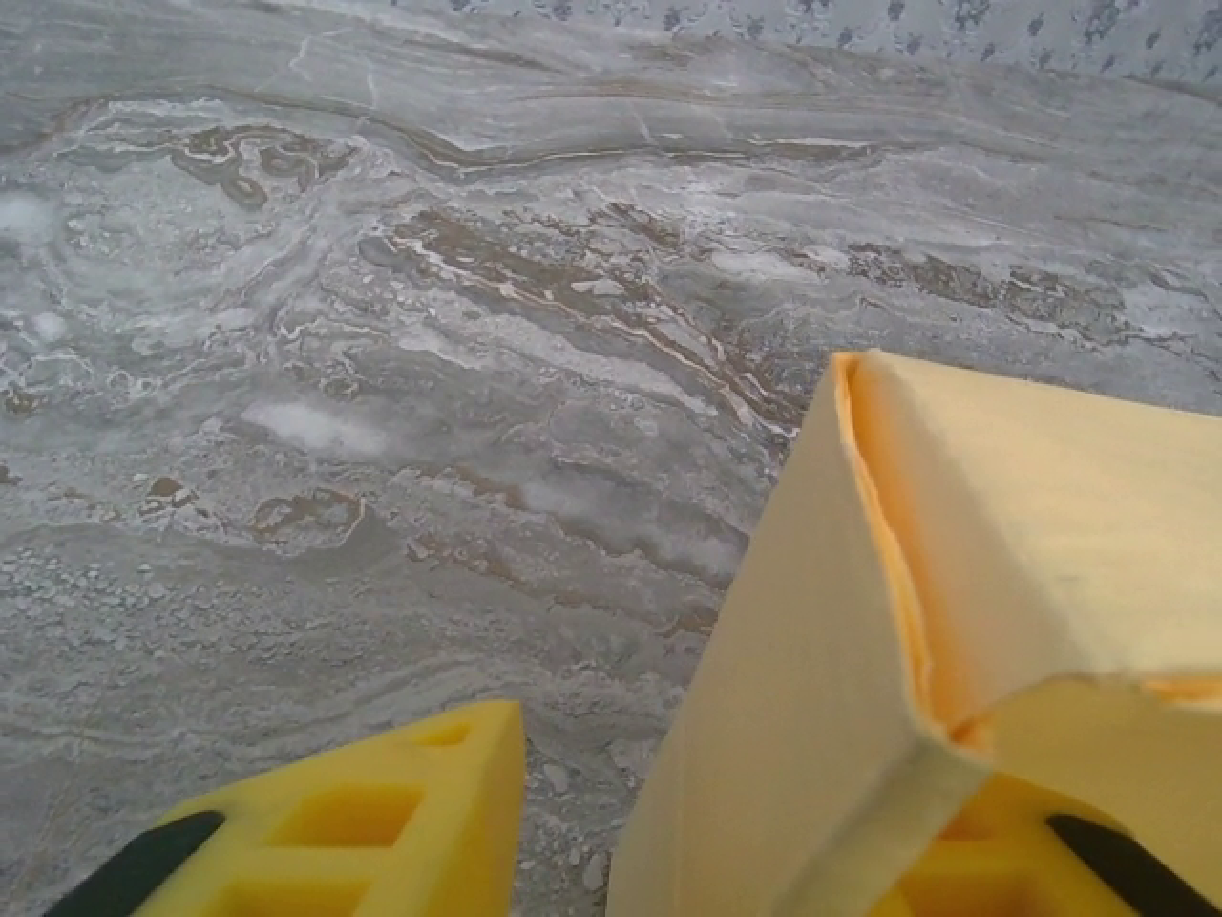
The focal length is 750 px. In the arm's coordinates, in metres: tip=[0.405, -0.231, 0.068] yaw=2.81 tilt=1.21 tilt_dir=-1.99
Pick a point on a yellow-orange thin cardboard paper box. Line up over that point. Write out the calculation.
Yellow-orange thin cardboard paper box: pixel (978, 587)
Spot straight below the gripper: (568, 855)
Gap right in the image ~ 0.012 m
Gap up in the image ~ -0.011 m, after correcting for the viewing angle (in raw pixels, the point is above the landing spot)
Image right, in the arm's axes = (cos(yaw), sin(yaw)) = (cos(2.81), sin(2.81)) = (-0.946, 0.326)
Image up, in the arm's axes = (-sin(yaw), cos(yaw)) = (-0.326, -0.946)
Move = gap right * image right + gap up * image up = 0.012 * (-0.946, 0.326) + (-0.011) * (-0.326, -0.946) = (-0.008, 0.014) m
Goal = tip + move = (0.405, -0.231) + (-0.008, 0.014) = (0.397, -0.217) m
Distance to move = sqrt((-0.008)**2 + 0.014**2) = 0.016 m
Lined up before moving (within 0.02 m)? 0.016 < 0.02, so yes
